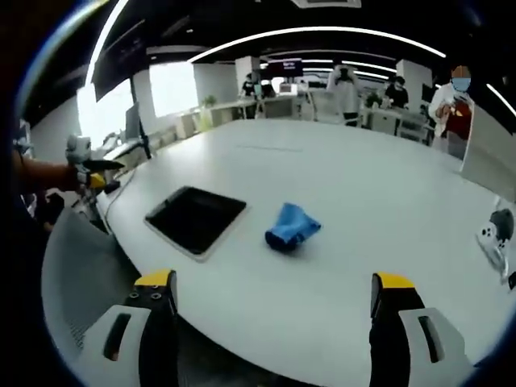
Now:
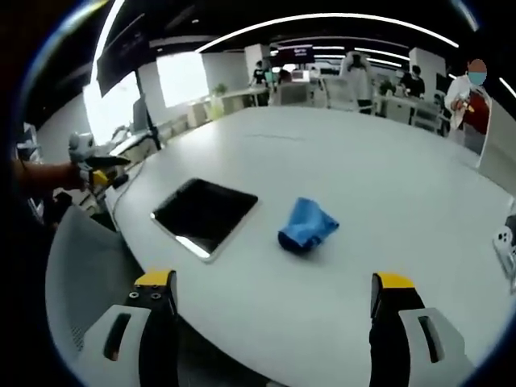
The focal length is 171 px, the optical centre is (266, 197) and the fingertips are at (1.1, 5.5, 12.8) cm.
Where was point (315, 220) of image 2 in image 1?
[299, 221]
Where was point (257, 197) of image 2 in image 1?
[246, 203]
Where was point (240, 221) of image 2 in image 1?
[230, 224]
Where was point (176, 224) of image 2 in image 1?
[169, 227]
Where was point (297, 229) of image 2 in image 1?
[283, 228]
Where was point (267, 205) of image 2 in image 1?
[256, 210]
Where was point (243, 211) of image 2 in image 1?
[232, 215]
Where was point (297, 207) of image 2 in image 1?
[284, 211]
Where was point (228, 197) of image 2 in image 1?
[218, 202]
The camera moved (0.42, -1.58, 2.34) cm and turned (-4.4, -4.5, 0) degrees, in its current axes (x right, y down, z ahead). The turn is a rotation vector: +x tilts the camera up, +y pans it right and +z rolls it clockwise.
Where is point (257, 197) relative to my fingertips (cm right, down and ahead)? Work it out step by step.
Same point in image 1: (246, 203)
Lens distortion: small
Without the rotation = (246, 203) rotated by (4.4, 4.5, 0) degrees = (260, 190)
Disparity in y = 190 - 197 = -7 px, too small to triangulate
Estimated depth ≈ 33.5 cm
Right of the camera ≈ -1.7 cm
Down from the camera ≈ 0.2 cm
Offset = (right, down, depth) - fingertips = (-1.7, 0.2, 33.5) - (1.1, 5.5, 12.8) = (-2.8, -5.3, 20.7) cm
Between the fingers? no
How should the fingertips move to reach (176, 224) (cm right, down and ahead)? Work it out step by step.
Same point in image 1: (169, 227)
Lens distortion: too large to triangulate
Estimated depth ≈ 30.6 cm
Right of the camera ≈ -18.1 cm
Down from the camera ≈ 5.5 cm
Offset = (right, down, depth) - fingertips = (-18.1, 5.5, 30.6) - (1.1, 5.5, 12.8) = (-19.2, 0.0, 17.8) cm
Between the fingers? no
